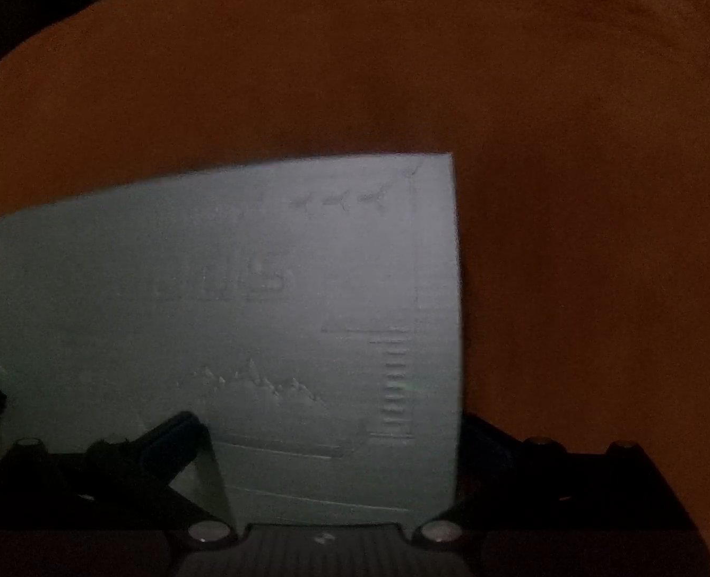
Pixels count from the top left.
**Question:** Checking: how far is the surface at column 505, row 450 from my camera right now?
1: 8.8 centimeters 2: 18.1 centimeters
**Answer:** 1

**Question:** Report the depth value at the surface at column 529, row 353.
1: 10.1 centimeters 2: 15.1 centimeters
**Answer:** 2

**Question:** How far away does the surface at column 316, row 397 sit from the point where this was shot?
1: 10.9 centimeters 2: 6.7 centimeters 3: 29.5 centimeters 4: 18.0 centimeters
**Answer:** 1

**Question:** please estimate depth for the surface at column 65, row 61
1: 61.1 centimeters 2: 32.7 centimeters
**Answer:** 2

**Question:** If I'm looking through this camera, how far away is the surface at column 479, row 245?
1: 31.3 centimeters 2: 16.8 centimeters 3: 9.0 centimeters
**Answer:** 2

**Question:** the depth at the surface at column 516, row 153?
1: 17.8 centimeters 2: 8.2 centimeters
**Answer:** 1

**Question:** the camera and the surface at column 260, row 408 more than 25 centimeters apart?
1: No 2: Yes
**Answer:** 1

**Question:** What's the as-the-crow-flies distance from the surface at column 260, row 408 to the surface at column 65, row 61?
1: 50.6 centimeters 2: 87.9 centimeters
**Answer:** 1

